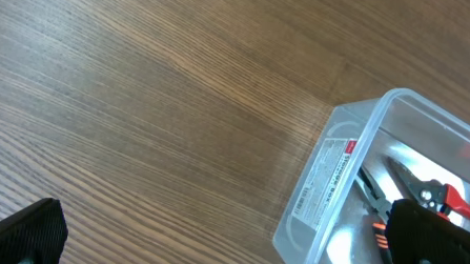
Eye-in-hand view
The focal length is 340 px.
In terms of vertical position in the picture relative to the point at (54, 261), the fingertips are further up.
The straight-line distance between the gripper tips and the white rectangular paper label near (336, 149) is 221 millimeters.
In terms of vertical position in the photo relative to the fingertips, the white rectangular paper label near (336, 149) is further up.
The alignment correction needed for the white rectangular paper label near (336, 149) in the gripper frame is 94 millimeters to the right and 100 millimeters down.
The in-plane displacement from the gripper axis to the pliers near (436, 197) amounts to 227 millimeters to the right and 189 millimeters down.
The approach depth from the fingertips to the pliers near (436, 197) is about 211 millimeters.
